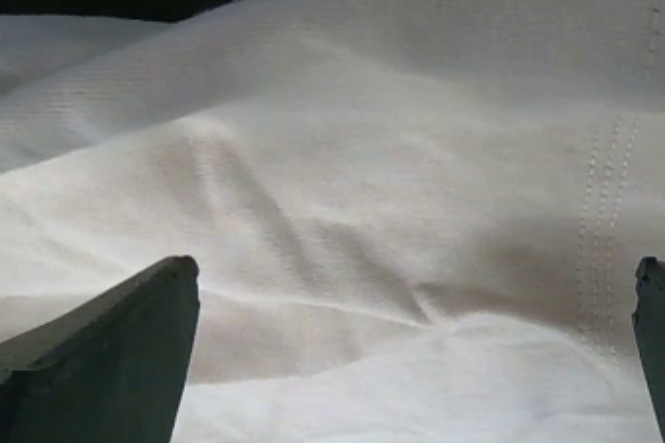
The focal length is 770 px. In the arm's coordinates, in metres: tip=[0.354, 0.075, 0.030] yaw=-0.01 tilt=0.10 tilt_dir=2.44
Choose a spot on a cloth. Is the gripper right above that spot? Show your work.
Cloth: pixel (418, 159)
Where the gripper would land: (415, 224)
Gap right in the image ~ 0.001 m
Gap up in the image ~ 0.018 m
Image right, in the arm's axes = (cos(yaw), sin(yaw)) = (cos(-0.01), sin(-0.01)) = (1.000, -0.010)
Image up, in the arm's axes = (-sin(yaw), cos(yaw)) = (0.010, 1.000)
Move = gap right * image right + gap up * image up = 0.001 * (1.000, -0.010) + 0.018 * (0.010, 1.000) = (0.001, 0.018) m
New position = tip + move = (0.354, 0.075) + (0.001, 0.018) = (0.355, 0.093) m
Length of the move = sqrt(0.001**2 + 0.018**2) = 0.018 m
Lined up (within 0.02 m)? 0.018 < 0.02, so yes
